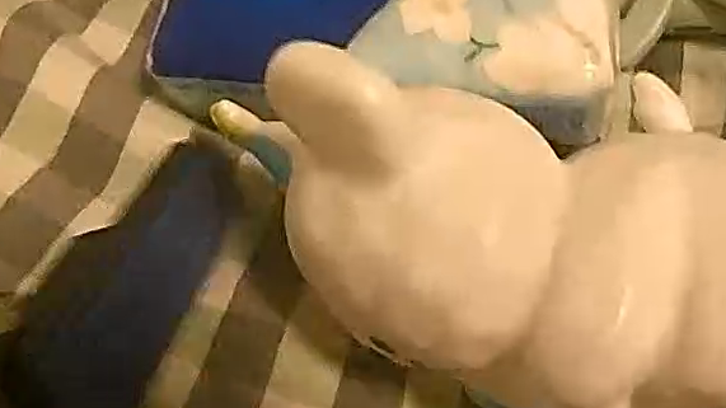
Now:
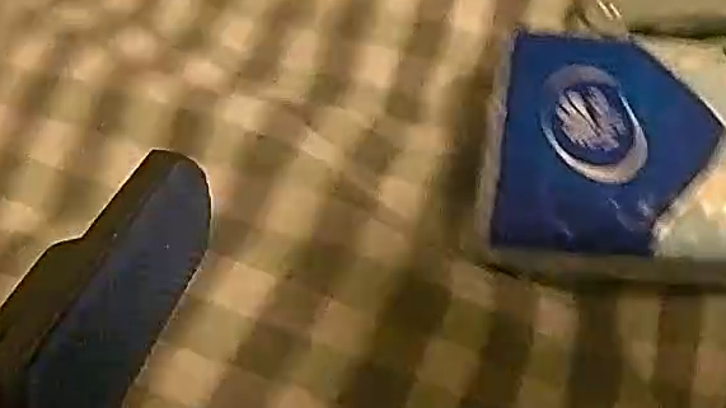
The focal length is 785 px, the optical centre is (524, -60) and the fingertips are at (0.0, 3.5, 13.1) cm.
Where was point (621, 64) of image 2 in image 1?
out of view
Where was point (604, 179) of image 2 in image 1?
out of view
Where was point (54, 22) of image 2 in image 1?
out of view
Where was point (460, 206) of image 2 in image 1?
[148, 40]
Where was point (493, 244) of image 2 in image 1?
[159, 72]
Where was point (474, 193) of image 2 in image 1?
[155, 21]
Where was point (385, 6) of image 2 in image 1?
out of view
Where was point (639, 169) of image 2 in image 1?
out of view
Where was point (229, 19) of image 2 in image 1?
out of view
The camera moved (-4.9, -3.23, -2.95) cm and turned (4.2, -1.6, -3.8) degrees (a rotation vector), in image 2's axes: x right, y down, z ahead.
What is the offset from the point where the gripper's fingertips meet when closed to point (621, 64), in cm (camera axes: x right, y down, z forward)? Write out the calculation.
Match in image 1: out of view, so can't triangulate
Depth by eye ≈ 16.5 cm
Right of the camera = (x − centre x) × depth / focal length = (621 − 524) × 16.5 / 785 = 2.0 cm
Down from the camera = (y − centre y) × depth / focal length = (64 − (-60)) × 16.5 / 785 = 2.6 cm
From the fingertips = (right, down, depth) − fingertips = (2.0, 2.6, 16.5) − (0.0, 3.5, 13.1) = (2.0, -0.9, 3.4) cm
Between the fingers? no
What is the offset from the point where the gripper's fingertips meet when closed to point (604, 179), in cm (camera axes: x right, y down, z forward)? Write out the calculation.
Match in image 1: out of view, so can't triangulate
Depth by eye ≈ 14.7 cm
Right of the camera ≈ 1.6 cm
Down from the camera ≈ 4.7 cm
From the fingertips = (right, down, depth) − fingertips = (1.6, 4.7, 14.7) − (0.0, 3.5, 13.1) = (1.6, 1.2, 1.6) cm
Between the fingers? maybe
